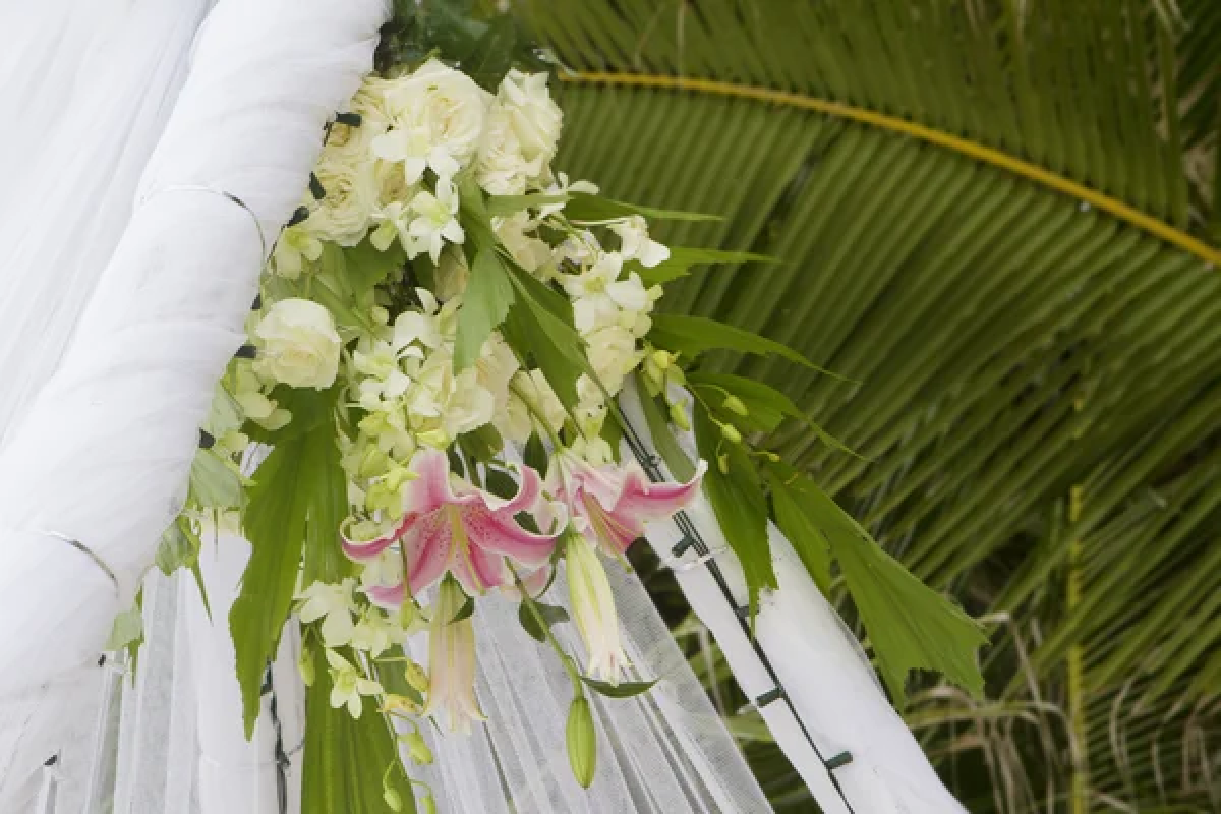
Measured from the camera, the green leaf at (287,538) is 1537 mm away.
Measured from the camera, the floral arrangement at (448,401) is 1492 mm away.
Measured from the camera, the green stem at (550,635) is 1554 mm away.
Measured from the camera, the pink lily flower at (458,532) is 1489 mm away.
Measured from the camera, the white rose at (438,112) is 1519 mm away.
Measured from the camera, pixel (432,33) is 1593 mm away.
